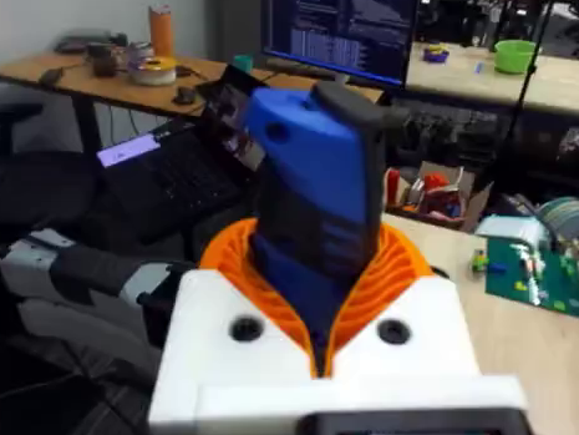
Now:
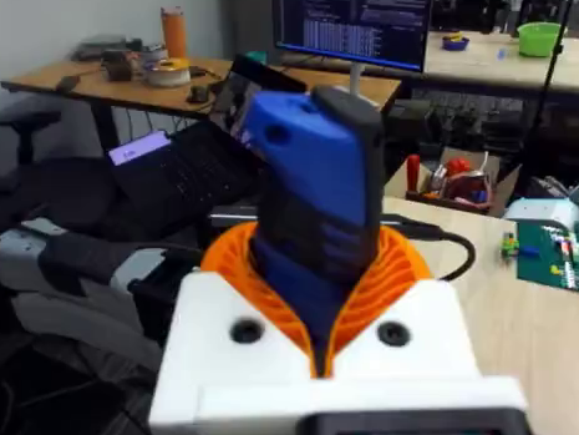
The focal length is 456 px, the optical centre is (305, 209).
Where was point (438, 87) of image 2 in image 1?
[418, 98]
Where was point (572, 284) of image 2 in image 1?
[534, 300]
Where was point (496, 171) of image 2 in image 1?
[470, 186]
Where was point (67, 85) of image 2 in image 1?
[51, 78]
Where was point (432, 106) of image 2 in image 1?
[411, 113]
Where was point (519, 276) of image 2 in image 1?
[488, 290]
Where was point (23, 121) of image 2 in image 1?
[3, 112]
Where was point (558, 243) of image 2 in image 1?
[523, 261]
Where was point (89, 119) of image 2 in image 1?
[70, 113]
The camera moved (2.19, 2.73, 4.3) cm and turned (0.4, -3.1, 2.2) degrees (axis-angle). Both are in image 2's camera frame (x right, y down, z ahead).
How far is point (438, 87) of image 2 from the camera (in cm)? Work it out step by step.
In image 1: (418, 98)
Lens distortion: small
With the camera's turn undone = (418, 98) rotated by (-0.4, 3.1, -2.2) degrees = (440, 95)
Parallax in y = 95 − 87 = 8 px, too small to triangulate
Estimated depth ≈ 204.6 cm
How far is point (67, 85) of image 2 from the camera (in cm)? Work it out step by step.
In image 1: (51, 78)
Lens distortion: small
With the camera's turn undone = (51, 78) rotated by (-0.4, 3.1, -2.2) degrees = (78, 94)
Parallax in x = 78 − 67 = 11 px
Pixels from centre = 78 − 305 = -227 px
Depth = (focal length × move right − pixels from centre × move ahead) / parallax = (456 × 2.19 − (-227) × 4.3) / 11 = (998.64 − (-976.1)) / 11 = 1974.74 / 11 = 179.5 cm
